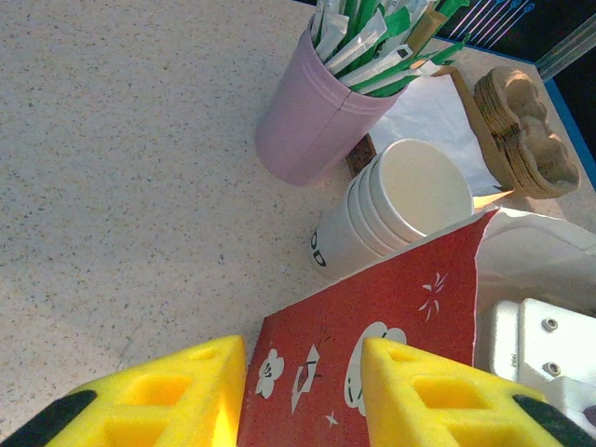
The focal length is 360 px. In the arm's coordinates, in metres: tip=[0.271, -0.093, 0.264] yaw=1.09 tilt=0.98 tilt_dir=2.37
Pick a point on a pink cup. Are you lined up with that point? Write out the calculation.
Pink cup: pixel (315, 120)
Spot straight below the gripper: (184, 382)
Error right in the image ≈ 0.071 m
Error up in the image ≈ 0.215 m
Image right, in the arm's axes = (cos(yaw), sin(yaw)) = (cos(1.09), sin(1.09)) = (0.462, 0.887)
Image up, in the arm's axes = (-sin(yaw), cos(yaw)) = (-0.887, 0.462)
Move = error right × image right + error up × image up = 0.071 × (0.462, 0.887) + 0.215 × (-0.887, 0.462) = (-0.158, 0.162) m
Goal = tip + move = (0.271, -0.093) + (-0.158, 0.162) = (0.113, 0.069) m
Length of the move = √((-0.158)² + 0.162²) = 0.226 m
Lined up (within 0.02 m)? 0.226 ≥ 0.02, so no
